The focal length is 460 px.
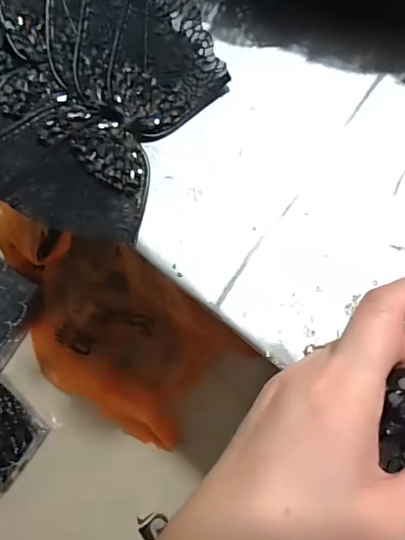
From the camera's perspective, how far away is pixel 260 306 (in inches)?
13.08

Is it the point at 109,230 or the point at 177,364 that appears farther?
the point at 177,364

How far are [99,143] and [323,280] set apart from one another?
18.8cm

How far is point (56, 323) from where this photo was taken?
997 millimetres

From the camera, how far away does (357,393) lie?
0.532 ft

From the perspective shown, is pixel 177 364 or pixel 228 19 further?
pixel 177 364

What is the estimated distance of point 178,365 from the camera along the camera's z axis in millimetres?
944

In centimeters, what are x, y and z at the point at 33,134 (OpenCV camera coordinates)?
(-12.1, -9.6, 34.1)

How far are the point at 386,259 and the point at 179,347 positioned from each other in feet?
2.18

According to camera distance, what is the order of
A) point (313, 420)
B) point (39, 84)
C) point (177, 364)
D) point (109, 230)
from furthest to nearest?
point (177, 364)
point (39, 84)
point (109, 230)
point (313, 420)

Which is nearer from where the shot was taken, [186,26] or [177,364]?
[186,26]

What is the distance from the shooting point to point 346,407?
0.16 metres

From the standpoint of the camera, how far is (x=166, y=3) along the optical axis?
35.1cm

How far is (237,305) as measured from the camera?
0.34m

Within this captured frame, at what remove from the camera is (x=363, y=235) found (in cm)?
33.1

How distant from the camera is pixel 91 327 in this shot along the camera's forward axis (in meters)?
0.98

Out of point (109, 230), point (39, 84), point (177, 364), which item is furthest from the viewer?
point (177, 364)

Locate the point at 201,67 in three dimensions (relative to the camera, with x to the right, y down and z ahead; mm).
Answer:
(-1, -150, 360)

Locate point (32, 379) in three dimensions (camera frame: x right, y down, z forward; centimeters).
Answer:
(-41.9, 27.3, 111.7)

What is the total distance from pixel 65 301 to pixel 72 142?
0.70m

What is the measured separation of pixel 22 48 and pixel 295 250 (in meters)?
0.27

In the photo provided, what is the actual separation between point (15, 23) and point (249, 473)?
0.38 meters

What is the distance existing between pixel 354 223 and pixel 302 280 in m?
0.06
